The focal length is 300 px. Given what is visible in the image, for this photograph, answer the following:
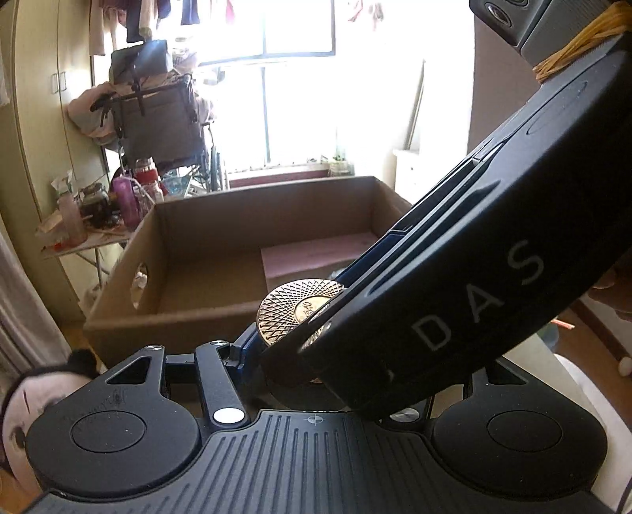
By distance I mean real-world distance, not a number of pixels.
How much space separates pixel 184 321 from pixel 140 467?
0.600 feet

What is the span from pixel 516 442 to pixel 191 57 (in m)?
1.518

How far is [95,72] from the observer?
3.205ft

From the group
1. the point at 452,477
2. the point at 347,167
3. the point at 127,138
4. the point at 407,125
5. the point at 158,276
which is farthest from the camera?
the point at 347,167

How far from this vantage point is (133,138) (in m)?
1.098

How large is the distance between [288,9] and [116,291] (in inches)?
82.33

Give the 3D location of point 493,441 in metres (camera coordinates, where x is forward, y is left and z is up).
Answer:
(0.047, -0.037, -0.037)

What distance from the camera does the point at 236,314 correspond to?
21.7 centimetres

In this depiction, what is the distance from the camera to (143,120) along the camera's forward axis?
3.431 feet

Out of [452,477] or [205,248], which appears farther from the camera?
[205,248]

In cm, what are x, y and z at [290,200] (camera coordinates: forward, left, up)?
(45.3, 4.2, 9.9)

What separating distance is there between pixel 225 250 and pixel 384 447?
44.3 centimetres

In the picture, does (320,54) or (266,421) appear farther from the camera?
(320,54)

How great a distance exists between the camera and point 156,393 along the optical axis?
0.211ft

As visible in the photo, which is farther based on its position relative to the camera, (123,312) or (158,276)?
(158,276)

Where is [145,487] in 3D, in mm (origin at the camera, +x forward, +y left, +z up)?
(35, 31, -40)

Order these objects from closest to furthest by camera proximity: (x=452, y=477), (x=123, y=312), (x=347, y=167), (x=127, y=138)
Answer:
(x=452, y=477) < (x=123, y=312) < (x=127, y=138) < (x=347, y=167)

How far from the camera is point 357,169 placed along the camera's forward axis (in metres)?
2.044

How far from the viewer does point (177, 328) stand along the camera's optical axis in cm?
21.0

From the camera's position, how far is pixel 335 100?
6.489ft

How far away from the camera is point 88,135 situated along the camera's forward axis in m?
0.971

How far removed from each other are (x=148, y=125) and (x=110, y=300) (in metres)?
1.204

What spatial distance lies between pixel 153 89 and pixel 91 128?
35.6 cm
